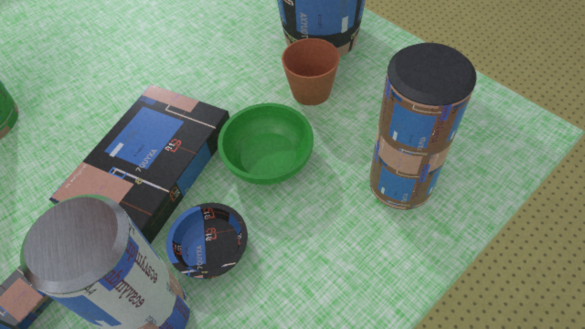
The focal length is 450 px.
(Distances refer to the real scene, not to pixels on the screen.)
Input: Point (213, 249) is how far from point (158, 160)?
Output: 9.0 cm
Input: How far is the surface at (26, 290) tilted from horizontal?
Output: 0°
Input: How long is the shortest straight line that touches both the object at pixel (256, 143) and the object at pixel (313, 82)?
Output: 2.4 cm
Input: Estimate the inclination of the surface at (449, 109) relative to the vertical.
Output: 0°
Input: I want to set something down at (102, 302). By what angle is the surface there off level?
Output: 90°
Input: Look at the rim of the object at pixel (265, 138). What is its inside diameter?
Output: 7.4 cm
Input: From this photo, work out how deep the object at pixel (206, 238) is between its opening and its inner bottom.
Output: 1.1 cm
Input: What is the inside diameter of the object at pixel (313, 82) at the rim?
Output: 5.0 cm
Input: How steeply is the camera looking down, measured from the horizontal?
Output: 55°
